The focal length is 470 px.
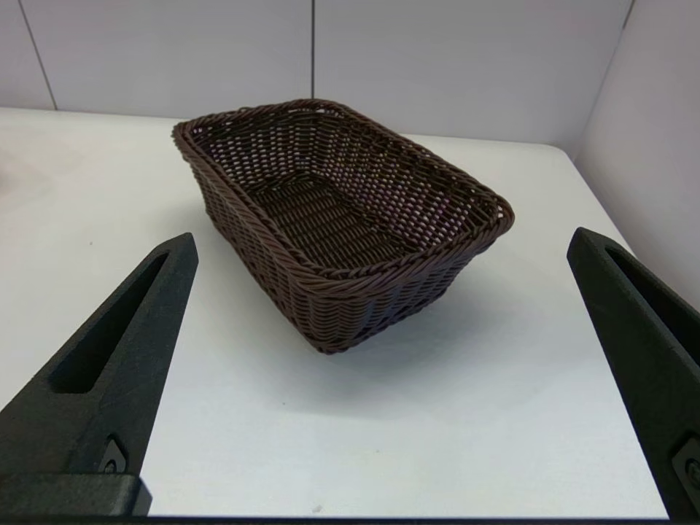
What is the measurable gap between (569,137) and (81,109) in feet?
2.432

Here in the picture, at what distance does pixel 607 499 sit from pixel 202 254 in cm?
36.9

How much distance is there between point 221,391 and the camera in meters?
0.326

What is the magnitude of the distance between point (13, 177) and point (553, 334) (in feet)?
2.001

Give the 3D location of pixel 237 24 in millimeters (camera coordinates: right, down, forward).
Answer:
(-151, -319, 627)

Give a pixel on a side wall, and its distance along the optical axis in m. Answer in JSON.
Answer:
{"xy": [695, 146], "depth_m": 0.468}

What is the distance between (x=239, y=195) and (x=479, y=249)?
7.38 inches

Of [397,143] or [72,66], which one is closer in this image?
[397,143]

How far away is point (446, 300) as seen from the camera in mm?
413

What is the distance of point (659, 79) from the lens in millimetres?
529

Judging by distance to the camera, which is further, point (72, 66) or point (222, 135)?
point (72, 66)

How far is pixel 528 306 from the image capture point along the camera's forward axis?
412 millimetres

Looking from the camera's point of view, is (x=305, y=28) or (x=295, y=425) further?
(x=305, y=28)

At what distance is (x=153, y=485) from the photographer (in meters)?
0.271

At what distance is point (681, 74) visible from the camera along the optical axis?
49.4 centimetres

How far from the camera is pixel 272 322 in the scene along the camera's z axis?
0.381 m

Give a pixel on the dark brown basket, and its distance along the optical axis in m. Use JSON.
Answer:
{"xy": [337, 219], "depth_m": 0.490}

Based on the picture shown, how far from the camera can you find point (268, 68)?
0.662 m

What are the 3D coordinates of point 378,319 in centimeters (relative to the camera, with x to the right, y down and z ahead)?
(2.1, 4.2, 35.1)
